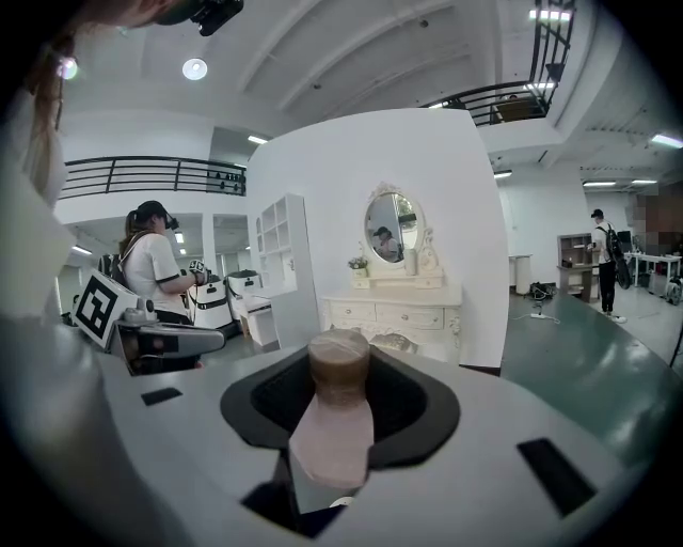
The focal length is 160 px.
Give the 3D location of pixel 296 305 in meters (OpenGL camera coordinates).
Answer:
(-0.523, -0.397, -1.771)

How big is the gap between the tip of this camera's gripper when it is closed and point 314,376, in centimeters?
2.7

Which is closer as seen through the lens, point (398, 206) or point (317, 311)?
point (398, 206)

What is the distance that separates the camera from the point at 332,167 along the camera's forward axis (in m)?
1.558

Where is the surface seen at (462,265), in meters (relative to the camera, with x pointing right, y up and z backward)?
(0.820, 0.031, -0.949)

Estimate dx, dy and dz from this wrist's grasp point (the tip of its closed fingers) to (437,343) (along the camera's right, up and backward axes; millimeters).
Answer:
(518, -342, -645)

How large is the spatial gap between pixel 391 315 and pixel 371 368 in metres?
0.891

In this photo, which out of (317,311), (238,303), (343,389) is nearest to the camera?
(343,389)

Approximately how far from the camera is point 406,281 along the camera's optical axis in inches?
45.16

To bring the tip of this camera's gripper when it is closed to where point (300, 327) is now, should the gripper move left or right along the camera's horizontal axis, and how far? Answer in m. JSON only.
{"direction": "left", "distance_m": 0.483}

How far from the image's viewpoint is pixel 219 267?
3.071 m

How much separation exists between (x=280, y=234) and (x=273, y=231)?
237mm

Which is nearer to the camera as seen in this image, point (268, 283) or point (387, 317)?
point (387, 317)

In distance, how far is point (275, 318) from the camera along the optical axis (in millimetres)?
1575

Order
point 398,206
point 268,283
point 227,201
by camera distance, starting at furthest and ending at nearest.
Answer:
point 227,201 > point 268,283 > point 398,206

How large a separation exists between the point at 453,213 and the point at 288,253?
195.7 cm

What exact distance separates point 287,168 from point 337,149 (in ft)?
3.318

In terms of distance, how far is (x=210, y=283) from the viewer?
212.7 cm

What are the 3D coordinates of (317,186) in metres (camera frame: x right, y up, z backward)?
(-0.286, 0.971, -1.737)

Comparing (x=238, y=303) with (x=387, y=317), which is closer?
(x=387, y=317)

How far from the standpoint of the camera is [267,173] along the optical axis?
252.7 cm

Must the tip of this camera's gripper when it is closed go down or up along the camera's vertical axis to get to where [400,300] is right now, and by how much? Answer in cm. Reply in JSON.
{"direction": "down", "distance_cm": 12.0}

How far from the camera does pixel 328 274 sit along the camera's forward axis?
1788mm

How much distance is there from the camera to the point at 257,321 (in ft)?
6.225

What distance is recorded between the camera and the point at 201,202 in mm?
2586

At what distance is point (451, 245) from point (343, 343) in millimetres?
1189

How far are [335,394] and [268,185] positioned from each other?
3.182 metres
